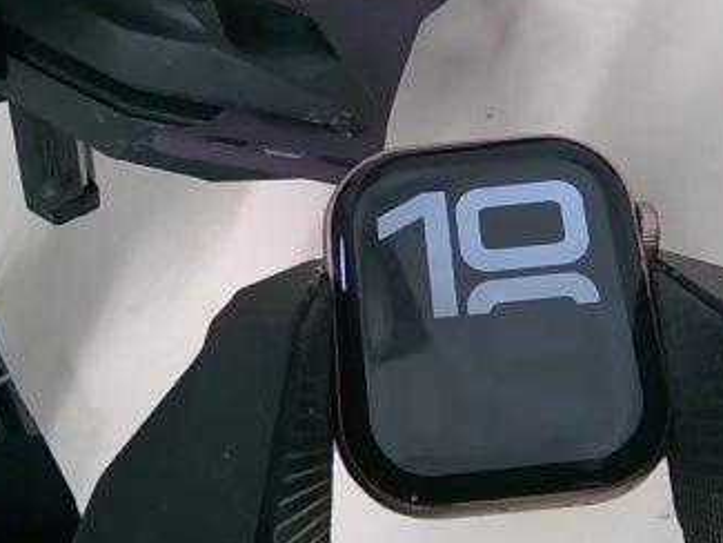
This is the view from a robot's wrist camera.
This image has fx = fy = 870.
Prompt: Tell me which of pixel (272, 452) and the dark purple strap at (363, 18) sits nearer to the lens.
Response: It looks like pixel (272, 452) is nearer.

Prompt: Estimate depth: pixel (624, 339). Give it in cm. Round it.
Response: It's roughly 9 centimeters from the lens.

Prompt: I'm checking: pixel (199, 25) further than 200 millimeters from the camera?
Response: No

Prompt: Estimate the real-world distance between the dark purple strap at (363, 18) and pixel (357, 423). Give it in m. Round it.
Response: It comes to 0.10 meters.

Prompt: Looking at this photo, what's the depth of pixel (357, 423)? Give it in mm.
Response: I'd estimate 94 millimeters.

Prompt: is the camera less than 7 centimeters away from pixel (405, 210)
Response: No

